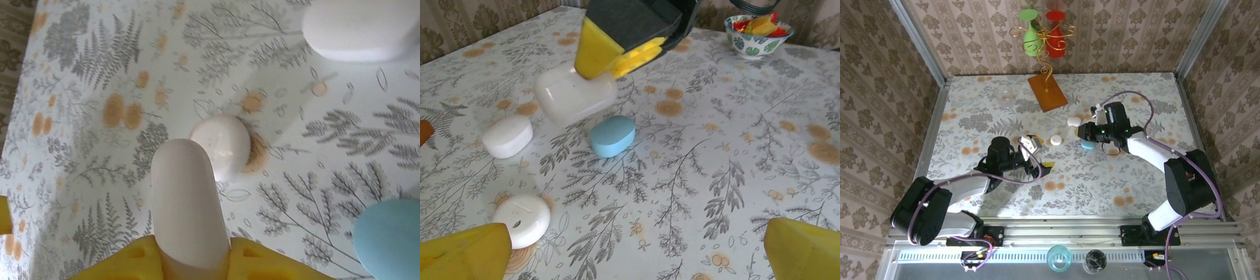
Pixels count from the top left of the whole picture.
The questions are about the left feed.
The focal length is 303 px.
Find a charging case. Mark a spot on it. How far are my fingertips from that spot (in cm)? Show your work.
Where the fingertips would meet: pixel (194, 256), depth: about 9.3 cm
Charging case: pixel (182, 203), depth: about 8.8 cm
Ahead = object depth - fingertip depth = 8.8 - 9.3 = -0.5 cm
Right of the fingertips: about -0.4 cm
Down from the fingertips: about -1.7 cm
Total distance = sqrt(ahead^2 + right^2 + down^2) = sqrt((-0.5)^2 + (-0.4)^2 + (-1.7)^2) = 1.8 cm
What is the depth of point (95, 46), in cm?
39.9
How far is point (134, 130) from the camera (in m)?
0.32
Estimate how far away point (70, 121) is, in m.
0.41
